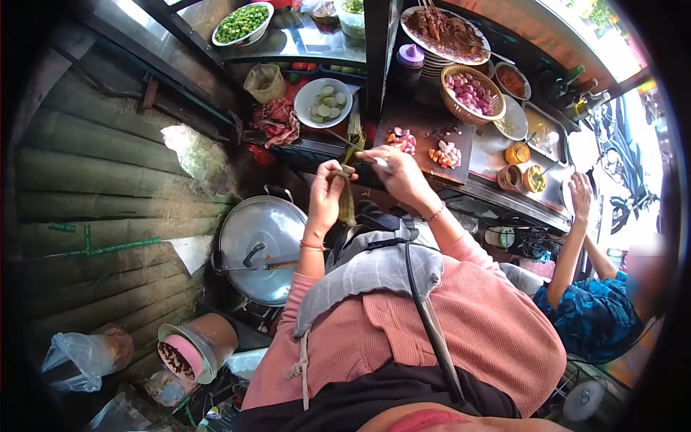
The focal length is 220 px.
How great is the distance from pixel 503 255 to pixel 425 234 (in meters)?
1.342

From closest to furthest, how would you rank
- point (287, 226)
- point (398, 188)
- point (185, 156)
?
1. point (398, 188)
2. point (185, 156)
3. point (287, 226)

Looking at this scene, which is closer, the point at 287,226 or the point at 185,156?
the point at 185,156

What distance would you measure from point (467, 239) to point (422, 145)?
285 millimetres

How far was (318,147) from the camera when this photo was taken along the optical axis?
1.907 feet

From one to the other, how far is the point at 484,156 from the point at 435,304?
21.08 inches

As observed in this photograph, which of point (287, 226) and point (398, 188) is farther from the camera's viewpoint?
point (287, 226)

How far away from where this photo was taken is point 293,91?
0.598 m

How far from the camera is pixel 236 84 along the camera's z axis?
0.486 metres

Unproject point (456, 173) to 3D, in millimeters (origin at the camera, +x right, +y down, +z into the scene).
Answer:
(292, -102, 501)

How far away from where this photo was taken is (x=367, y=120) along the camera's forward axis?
1.865 feet

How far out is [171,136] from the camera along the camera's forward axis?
0.406 metres

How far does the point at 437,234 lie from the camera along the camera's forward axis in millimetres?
347

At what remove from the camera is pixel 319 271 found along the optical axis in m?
0.411

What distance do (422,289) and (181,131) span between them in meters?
0.617

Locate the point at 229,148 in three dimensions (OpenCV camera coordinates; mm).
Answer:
(-374, -219, 645)

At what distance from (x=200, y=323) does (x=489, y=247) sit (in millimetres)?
1718

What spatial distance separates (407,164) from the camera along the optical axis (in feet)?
1.158

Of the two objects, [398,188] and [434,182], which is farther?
[434,182]

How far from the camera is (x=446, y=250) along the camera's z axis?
1.121 ft

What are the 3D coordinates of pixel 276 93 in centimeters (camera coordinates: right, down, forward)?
(-18.1, -34.0, 53.5)

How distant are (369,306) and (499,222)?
115.2cm

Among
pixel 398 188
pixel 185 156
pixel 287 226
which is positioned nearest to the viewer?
pixel 398 188
